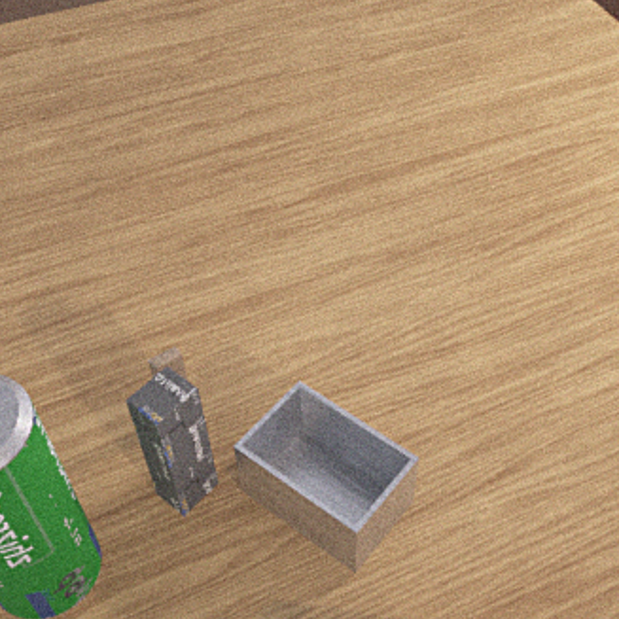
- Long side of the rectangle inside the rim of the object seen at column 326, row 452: 0.071 metres
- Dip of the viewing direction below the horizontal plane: 49 deg
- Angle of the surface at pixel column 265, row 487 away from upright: 0 deg
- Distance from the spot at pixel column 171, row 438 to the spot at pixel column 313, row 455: 0.097 metres
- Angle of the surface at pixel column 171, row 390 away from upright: 90 deg
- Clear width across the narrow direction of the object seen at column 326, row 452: 0.045 metres
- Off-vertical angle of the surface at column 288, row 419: 0 deg
